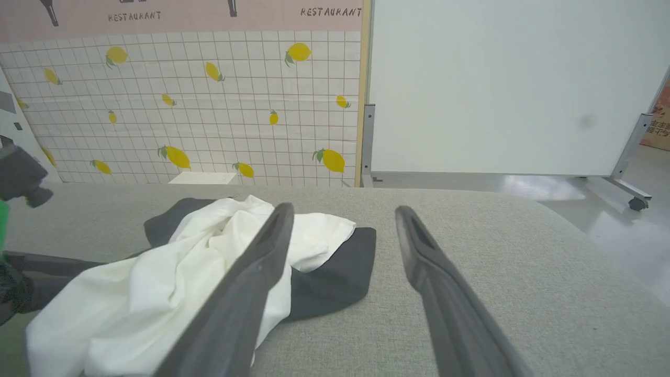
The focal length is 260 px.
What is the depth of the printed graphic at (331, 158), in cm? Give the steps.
True size ≈ 11.0 cm
Opposite edges: (317, 150), (344, 167)
Apparent size = sqrt((344 - 317)^2 + (167 - 150)^2) = 32 px
Distance from the camera = focal length * true size / apparent size = 260 * 11.0 / 32 = 89.4 cm
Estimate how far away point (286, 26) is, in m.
0.70
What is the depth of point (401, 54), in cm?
87.2
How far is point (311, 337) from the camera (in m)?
0.21
